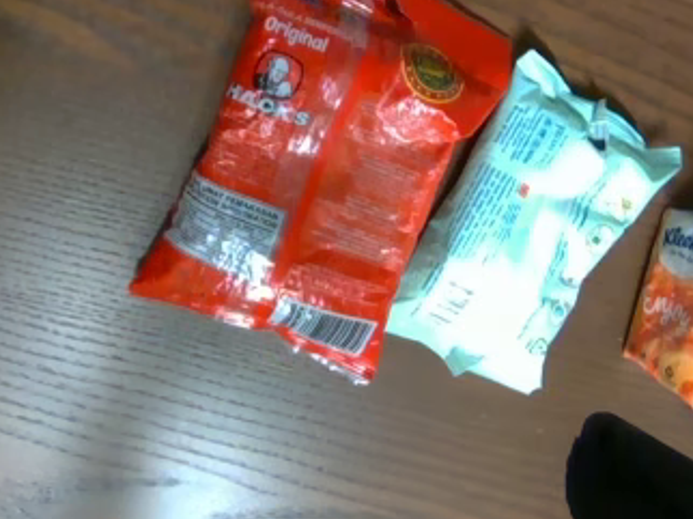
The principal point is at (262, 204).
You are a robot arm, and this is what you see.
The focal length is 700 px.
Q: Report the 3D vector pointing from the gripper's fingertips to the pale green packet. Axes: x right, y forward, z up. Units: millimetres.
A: [121, 189, 40]
